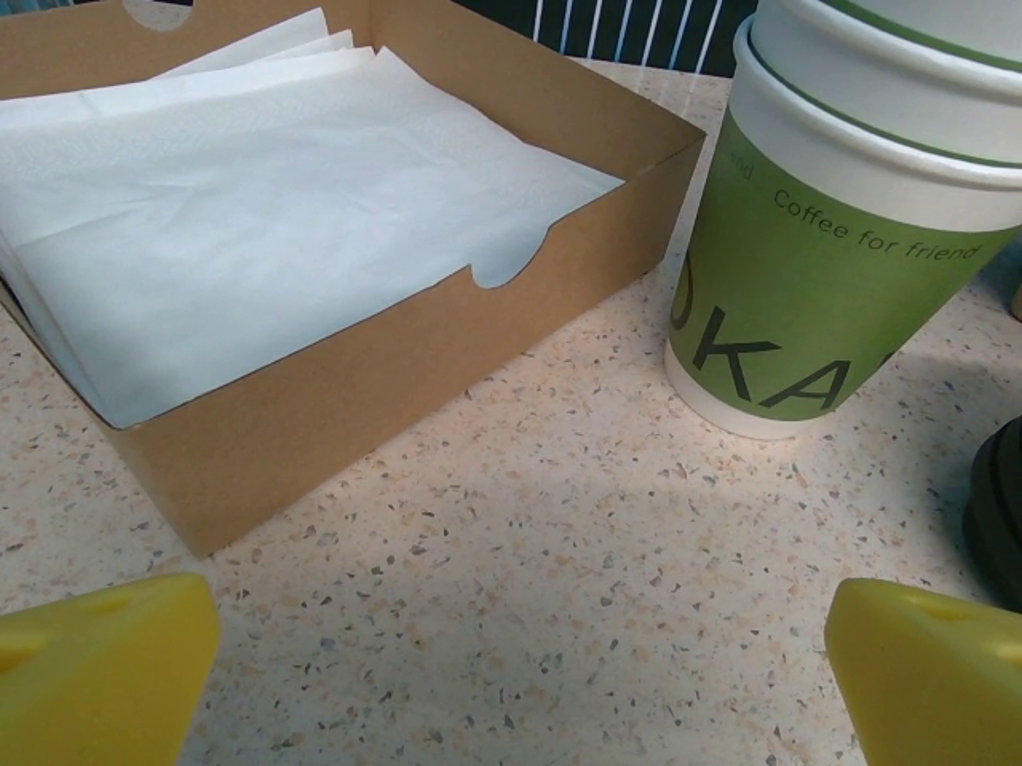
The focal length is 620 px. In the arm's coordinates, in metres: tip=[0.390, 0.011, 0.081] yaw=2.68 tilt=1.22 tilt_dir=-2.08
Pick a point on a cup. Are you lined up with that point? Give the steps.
Cup: pixel (835, 235)
Spot straight below the gripper: (481, 730)
Error right in the picture ≈ 0.071 m
Error up in the picture ≈ 0.086 m
Picture right, in the arm's axes = (cos(yaw), sin(yaw)) = (cos(2.68), sin(2.68)) = (-0.895, 0.445)
Picture up, in the arm's axes = (-sin(yaw), cos(yaw)) = (-0.445, -0.895)
Move = error right × picture right + error up × picture up = 0.071 × (-0.895, 0.445) + 0.086 × (-0.445, -0.895) = (-0.102, -0.045) m
Target = tip + move = (0.390, 0.011) + (-0.102, -0.045) = (0.288, -0.034) m
Distance to move = √((-0.102)² + (-0.045)²) = 0.111 m
Lined up (within 0.02 m)? 0.111 ≥ 0.02, so no
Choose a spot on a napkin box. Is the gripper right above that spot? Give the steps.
Napkin box: pixel (229, 458)
Spot straight below the gripper: (481, 730)
Error right in the picture ≈ -0.064 m
Error up in the picture ≈ 0.046 m
Picture right, in the arm's axes = (cos(yaw), sin(yaw)) = (cos(2.68), sin(2.68)) = (-0.895, 0.445)
Picture up, in the arm's axes = (-sin(yaw), cos(yaw)) = (-0.445, -0.895)
Move = error right × picture right + error up × picture up = -0.064 × (-0.895, 0.445) + 0.046 × (-0.445, -0.895) = (0.037, -0.070) m
Target = tip + move = (0.390, 0.011) + (0.037, -0.070) = (0.427, -0.059) m
Distance to move = √(0.037² + (-0.070)²) = 0.079 m
Lined up (within 0.02 m)? 0.079 ≥ 0.02, so no
